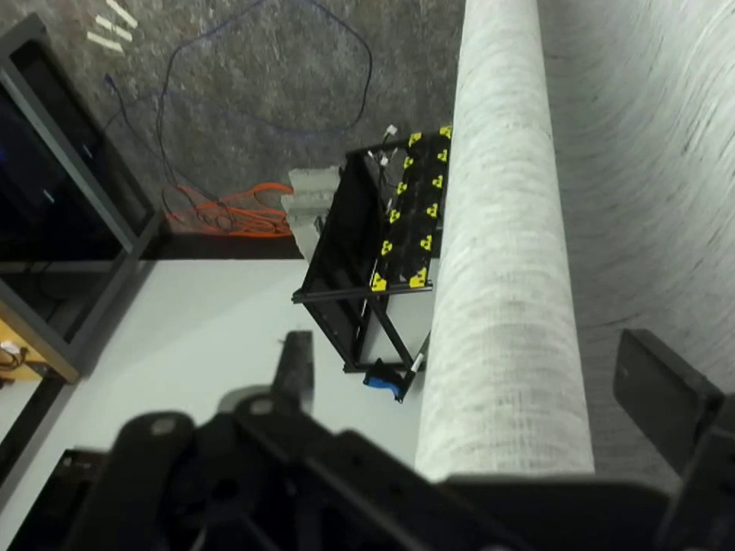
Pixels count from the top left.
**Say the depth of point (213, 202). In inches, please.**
82.4 inches

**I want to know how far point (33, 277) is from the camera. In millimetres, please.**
2032 millimetres

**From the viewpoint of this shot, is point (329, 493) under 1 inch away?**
no

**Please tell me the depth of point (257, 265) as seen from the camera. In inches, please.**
82.1 inches

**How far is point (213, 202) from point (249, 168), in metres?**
0.246 metres

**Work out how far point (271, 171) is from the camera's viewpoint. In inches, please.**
75.8 inches

